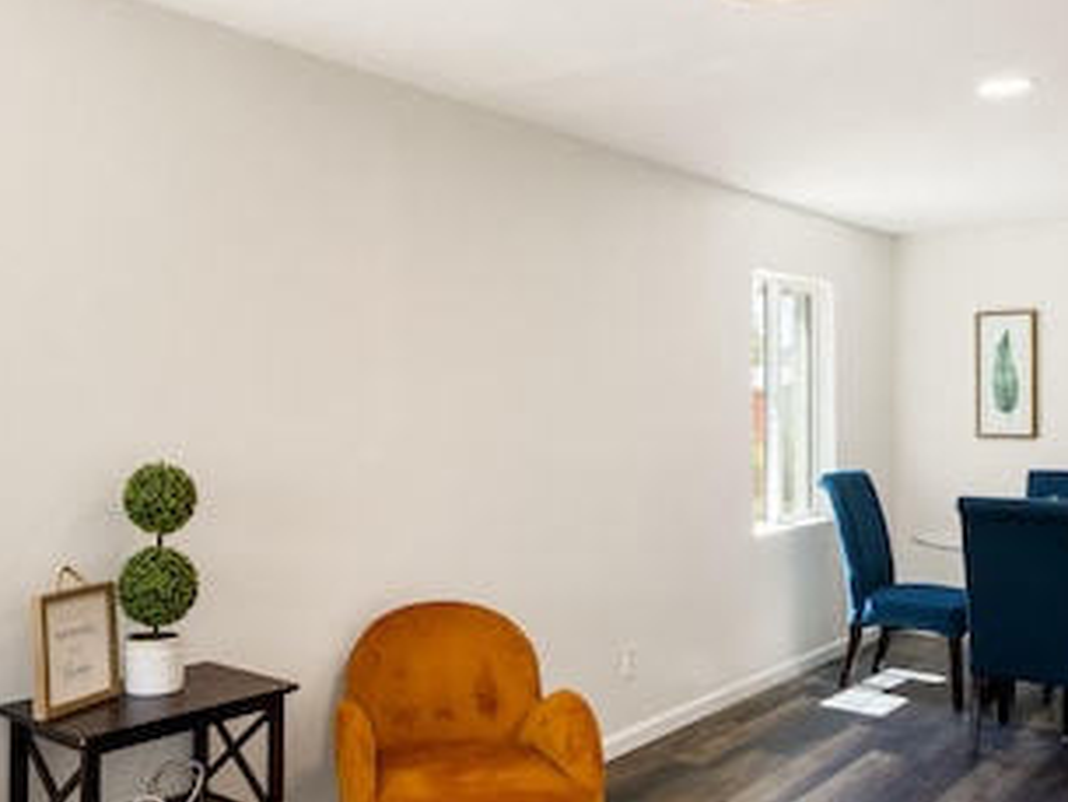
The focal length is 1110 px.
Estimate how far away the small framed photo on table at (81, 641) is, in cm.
251.4
